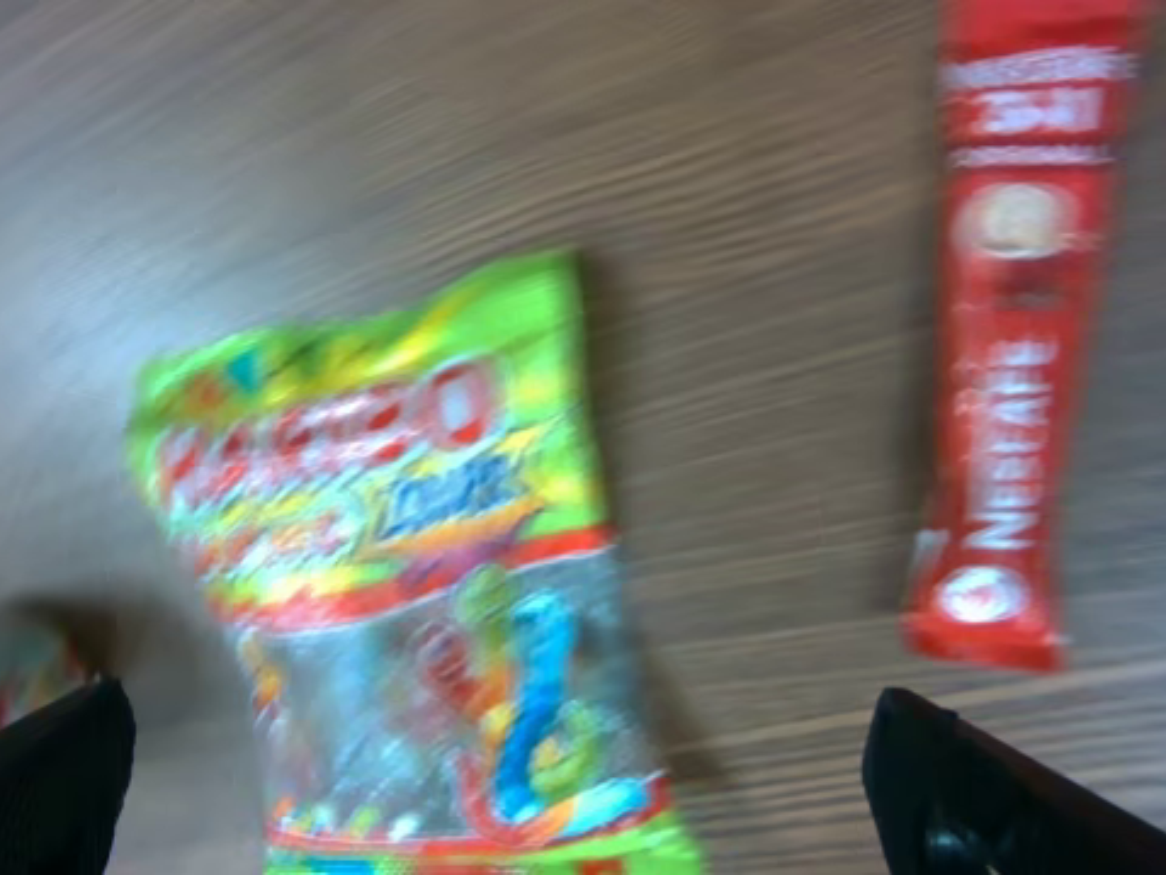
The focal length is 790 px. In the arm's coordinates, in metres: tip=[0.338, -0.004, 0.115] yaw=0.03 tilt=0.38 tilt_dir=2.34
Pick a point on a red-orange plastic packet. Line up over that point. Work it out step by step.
Red-orange plastic packet: at (1036, 52)
Where the gripper would land: (620, 495)
Error right in the image ≈ 0.087 m
Error up in the image ≈ 0.106 m
Image right, in the arm's axes = (cos(yaw), sin(yaw)) = (cos(0.03), sin(0.03)) = (1.000, 0.030)
Image up, in the arm's axes = (-sin(yaw), cos(yaw)) = (-0.030, 1.000)
Move = error right × image right + error up × image up = 0.087 × (1.000, 0.030) + 0.106 × (-0.030, 1.000) = (0.084, 0.109) m
Target = tip + move = (0.338, -0.004) + (0.084, 0.109) = (0.422, 0.105) m
Distance to move = √(0.084² + 0.109²) = 0.138 m
Lined up already (within 0.02 m)? 0.138 ≥ 0.02, so no
